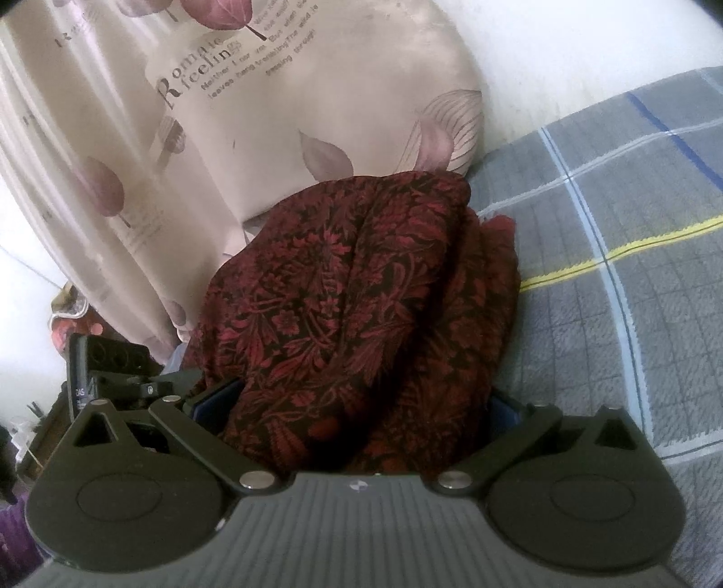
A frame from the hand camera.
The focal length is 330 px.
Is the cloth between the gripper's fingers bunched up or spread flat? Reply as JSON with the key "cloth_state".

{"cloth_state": "bunched up"}

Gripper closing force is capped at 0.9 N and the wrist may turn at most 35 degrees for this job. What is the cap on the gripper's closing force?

The closing force is capped at 0.9 N.

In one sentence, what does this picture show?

A gripper's two black fingers are around a bundle of dark red floral cloth, with a grey checked bed surface and beige leaf-print fabric behind it.

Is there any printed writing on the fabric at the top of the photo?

Yes, there is.

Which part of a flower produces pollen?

The anther

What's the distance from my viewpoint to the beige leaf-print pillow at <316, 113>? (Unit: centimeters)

35.1

